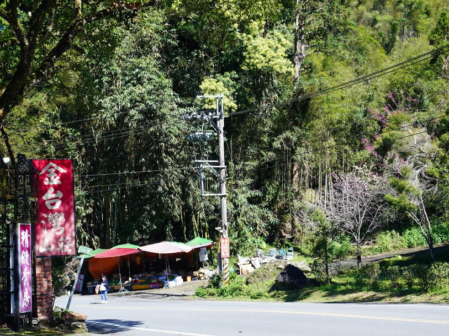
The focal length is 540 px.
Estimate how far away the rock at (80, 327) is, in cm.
1168.8
